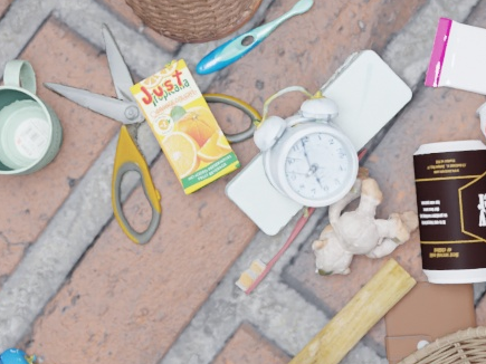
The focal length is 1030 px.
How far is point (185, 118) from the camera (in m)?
0.97
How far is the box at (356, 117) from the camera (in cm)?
98.7
